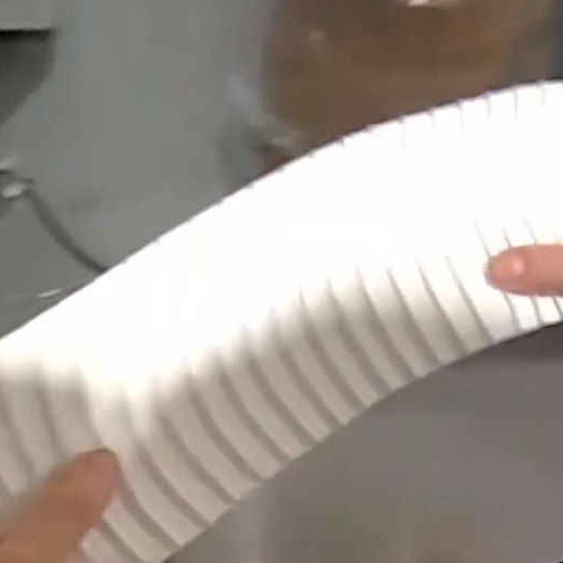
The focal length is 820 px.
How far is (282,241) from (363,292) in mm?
44

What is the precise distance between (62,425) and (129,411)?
2.8 centimetres

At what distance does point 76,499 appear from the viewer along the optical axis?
31.1 cm

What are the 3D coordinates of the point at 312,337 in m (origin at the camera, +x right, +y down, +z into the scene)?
(0.014, 0.026, 0.370)

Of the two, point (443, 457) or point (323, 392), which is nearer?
point (323, 392)

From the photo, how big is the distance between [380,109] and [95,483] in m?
1.57

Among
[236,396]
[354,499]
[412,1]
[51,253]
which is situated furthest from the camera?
[51,253]

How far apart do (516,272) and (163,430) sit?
183 mm

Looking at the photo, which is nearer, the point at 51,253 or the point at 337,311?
the point at 337,311

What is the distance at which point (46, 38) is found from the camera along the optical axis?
277.8 cm

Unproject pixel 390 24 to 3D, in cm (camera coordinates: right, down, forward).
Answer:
(19.2, -43.7, 154.0)

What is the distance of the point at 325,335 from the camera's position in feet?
1.22

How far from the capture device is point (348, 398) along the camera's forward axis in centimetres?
37.0

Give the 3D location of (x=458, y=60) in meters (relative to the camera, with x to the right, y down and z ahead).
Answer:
(0.348, -0.421, 1.715)

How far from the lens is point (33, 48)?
107.27 inches

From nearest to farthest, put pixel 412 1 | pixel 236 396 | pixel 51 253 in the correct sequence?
pixel 236 396
pixel 412 1
pixel 51 253

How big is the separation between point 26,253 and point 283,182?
1735 mm

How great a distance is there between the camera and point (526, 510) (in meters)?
0.63

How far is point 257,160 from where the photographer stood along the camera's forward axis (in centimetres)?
216.6

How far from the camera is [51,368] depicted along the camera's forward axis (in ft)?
1.08

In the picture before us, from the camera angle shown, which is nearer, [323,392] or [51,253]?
[323,392]

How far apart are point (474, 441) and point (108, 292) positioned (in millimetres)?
388

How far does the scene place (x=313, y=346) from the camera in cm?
37.0
